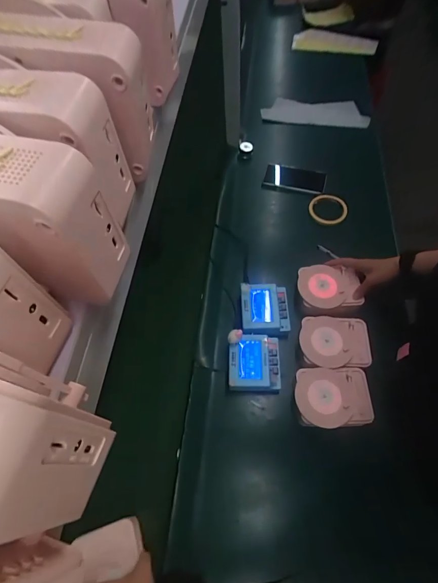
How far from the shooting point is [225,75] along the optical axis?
0.898 m

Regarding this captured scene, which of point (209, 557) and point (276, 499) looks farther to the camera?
point (276, 499)

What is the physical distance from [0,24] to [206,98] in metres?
0.815

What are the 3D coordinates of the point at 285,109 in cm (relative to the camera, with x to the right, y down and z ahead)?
(20.7, -56.2, 99.8)

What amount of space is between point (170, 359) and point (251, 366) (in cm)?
31.8

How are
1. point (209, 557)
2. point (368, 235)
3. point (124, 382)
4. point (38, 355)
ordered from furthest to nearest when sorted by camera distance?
1. point (368, 235)
2. point (124, 382)
3. point (209, 557)
4. point (38, 355)

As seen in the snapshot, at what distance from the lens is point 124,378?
0.819 metres

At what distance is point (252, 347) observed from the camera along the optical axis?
0.622 meters

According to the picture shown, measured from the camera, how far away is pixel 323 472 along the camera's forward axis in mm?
601

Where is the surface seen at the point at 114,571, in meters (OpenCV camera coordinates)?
(-0.152, 0.407, 0.466)

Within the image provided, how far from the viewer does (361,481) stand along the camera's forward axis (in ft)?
1.917

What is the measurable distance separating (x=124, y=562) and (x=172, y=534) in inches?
3.13

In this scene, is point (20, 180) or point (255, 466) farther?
point (255, 466)

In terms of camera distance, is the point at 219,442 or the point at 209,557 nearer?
the point at 209,557

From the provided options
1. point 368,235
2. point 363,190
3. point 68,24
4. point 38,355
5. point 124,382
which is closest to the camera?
point 38,355

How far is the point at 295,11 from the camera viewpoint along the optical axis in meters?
1.372

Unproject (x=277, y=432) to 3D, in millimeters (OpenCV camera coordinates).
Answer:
(116, 279, 634)

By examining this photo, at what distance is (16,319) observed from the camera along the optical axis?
159mm

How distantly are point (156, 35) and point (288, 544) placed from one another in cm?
71.7

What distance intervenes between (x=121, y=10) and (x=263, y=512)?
70.7cm

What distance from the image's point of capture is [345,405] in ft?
1.833

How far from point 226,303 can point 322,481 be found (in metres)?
0.398

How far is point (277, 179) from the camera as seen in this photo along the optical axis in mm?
903
